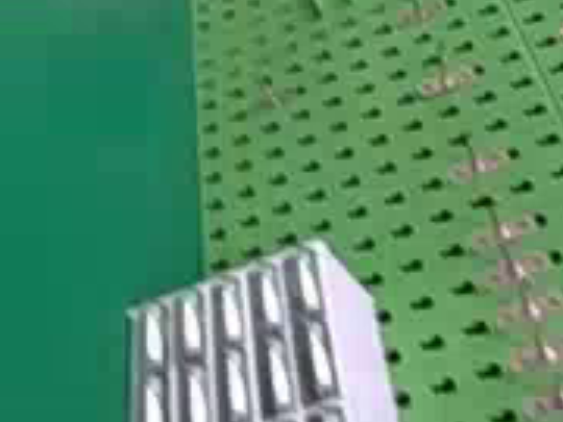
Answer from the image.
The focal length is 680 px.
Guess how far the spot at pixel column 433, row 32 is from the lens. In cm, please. About 94.7cm.
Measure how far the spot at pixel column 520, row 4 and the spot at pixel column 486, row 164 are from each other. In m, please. Around 0.265m, point to point.
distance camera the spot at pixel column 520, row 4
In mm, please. The spot at pixel column 520, row 4 sits about 900mm away.
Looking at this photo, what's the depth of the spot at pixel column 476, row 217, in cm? Somewhere near 76.5cm.
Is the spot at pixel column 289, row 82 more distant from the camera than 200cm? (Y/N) N.
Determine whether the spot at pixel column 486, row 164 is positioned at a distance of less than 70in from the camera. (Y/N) Y.
